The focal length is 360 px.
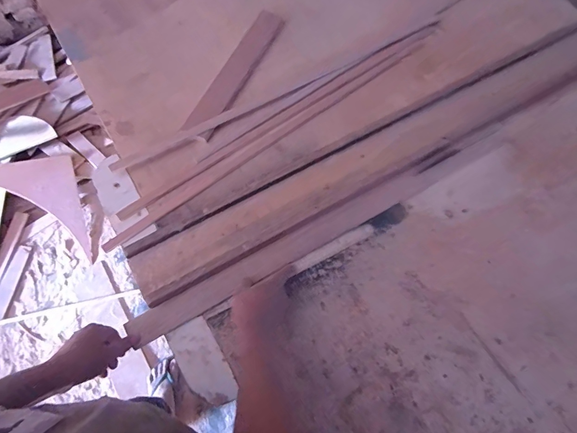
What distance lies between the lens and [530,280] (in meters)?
0.638

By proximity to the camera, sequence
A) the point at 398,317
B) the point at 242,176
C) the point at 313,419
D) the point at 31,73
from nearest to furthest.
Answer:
the point at 313,419 → the point at 398,317 → the point at 242,176 → the point at 31,73

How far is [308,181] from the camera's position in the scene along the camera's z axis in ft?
2.382

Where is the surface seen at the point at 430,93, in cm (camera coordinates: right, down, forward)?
(31.4, -27.0, 80.6)

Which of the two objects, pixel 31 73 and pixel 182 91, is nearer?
pixel 182 91

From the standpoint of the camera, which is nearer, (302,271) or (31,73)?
(302,271)

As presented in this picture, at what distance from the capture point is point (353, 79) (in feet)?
2.786

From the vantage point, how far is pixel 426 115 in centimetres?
78.3

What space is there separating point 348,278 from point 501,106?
1.674ft

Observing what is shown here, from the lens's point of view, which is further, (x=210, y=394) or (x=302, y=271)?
(x=302, y=271)

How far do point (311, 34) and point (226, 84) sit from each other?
10.15 inches

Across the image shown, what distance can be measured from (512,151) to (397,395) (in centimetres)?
53.8

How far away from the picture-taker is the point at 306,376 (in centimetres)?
60.3

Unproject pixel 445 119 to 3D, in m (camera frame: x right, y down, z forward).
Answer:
(0.334, -0.207, 0.778)

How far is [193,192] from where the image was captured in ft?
2.447

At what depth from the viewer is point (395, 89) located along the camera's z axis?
2.686ft

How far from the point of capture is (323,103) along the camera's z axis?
82.8 cm

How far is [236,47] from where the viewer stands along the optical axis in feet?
2.871

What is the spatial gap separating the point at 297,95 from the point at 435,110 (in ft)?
1.000

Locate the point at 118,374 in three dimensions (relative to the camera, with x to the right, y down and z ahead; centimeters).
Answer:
(-63.9, 59.1, 133.5)

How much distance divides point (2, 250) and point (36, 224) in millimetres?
152

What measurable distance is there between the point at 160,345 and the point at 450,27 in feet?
4.365

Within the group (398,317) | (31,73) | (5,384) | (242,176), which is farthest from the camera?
(31,73)
